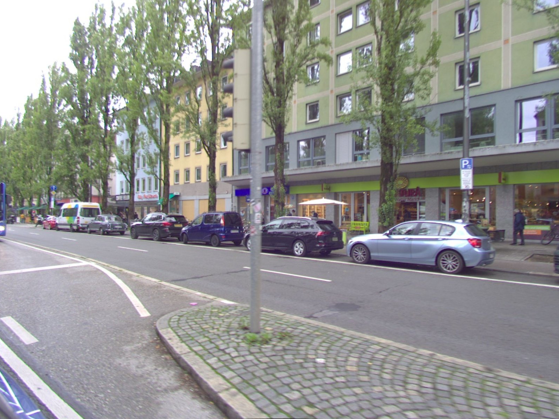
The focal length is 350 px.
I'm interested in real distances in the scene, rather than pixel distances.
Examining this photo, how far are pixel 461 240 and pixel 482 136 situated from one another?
12095mm

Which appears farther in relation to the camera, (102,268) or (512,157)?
(512,157)

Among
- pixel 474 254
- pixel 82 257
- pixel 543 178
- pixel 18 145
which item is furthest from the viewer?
pixel 18 145

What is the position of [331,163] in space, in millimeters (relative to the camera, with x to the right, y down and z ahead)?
(3741, -3250, 25226)

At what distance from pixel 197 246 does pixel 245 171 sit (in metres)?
17.6

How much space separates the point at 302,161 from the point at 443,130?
12.6 metres

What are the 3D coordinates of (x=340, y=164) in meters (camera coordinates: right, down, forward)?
(3.94, -2.81, 22.58)

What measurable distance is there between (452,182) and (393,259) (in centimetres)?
1147

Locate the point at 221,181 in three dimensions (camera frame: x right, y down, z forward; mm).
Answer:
(-5755, -2665, 34591)

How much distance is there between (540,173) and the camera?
1669cm

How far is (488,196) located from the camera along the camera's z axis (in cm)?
1839

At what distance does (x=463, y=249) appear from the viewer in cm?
904

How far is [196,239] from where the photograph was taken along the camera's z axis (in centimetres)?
1789

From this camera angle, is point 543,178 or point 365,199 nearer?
point 543,178

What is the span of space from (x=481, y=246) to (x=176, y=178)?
36.9 m

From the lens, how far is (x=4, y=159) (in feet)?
255

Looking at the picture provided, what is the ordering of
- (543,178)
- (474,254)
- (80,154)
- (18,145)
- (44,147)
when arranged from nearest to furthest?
(474,254), (543,178), (80,154), (44,147), (18,145)

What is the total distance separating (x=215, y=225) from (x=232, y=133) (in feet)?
43.9

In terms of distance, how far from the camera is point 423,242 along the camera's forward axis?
9758 mm

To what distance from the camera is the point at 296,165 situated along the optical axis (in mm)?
27562

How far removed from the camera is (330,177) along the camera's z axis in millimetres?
24677

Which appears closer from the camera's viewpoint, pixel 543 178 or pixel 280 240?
pixel 280 240

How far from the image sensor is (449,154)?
17823 millimetres
